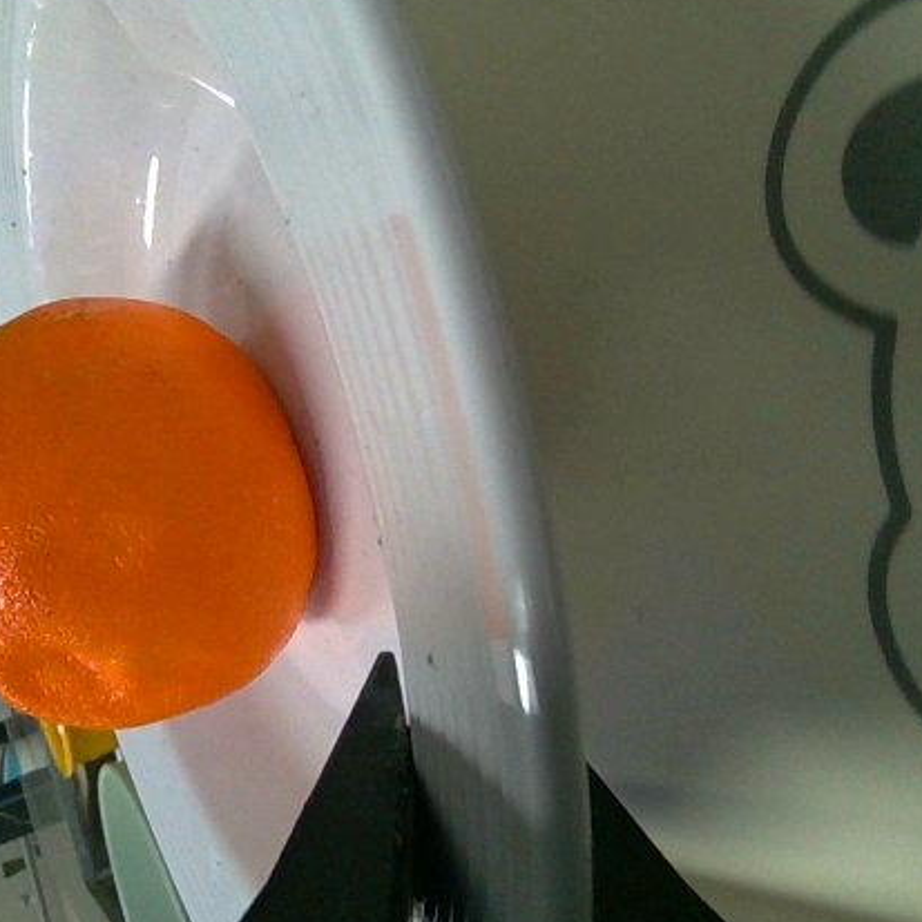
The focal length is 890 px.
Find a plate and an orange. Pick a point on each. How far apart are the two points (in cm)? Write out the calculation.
Plate: pixel (199, 126), depth ≈ 14.7 cm
Orange: pixel (126, 490), depth ≈ 13.3 cm
Offset in the image plane ≈ 6.1 cm
Depth offset = 14.7 − 13.3 = 1.4 cm
Distance = √(offset in the image plane² + depth offset²) = √(6.1² + 1.4²) = 6.3 cm
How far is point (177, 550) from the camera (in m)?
0.135
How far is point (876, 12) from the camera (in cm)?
7.9
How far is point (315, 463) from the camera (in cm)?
15.0
